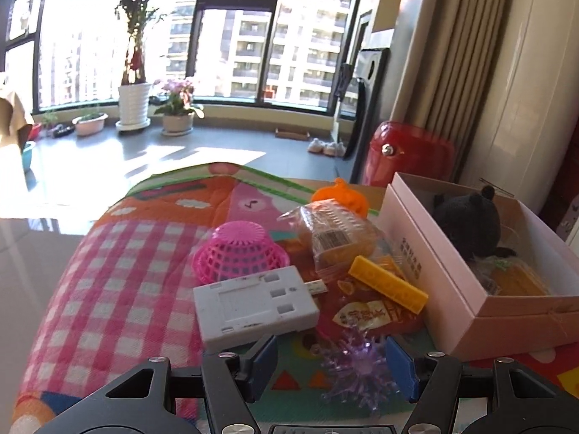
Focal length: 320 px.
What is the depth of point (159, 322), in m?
0.192
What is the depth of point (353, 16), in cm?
212.3
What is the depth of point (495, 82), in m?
0.868
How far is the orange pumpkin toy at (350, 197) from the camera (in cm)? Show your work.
Actual span: about 5.4 cm
Endpoints: (319, 188), (368, 203)
Apparent span = sqrt((368 - 319)^2 + (203 - 188)^2) = 51 px
Distance = focal length * actual span / apparent span = 320 * 5.4 / 51 = 33.9 cm
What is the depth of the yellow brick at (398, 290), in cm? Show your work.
Actual span: about 6.4 cm
Endpoints: (352, 263), (424, 305)
Apparent span = sqrt((424 - 352)^2 + (305 - 263)^2) = 83 px
Distance = focal length * actual span / apparent span = 320 * 6.4 / 83 = 24.7 cm
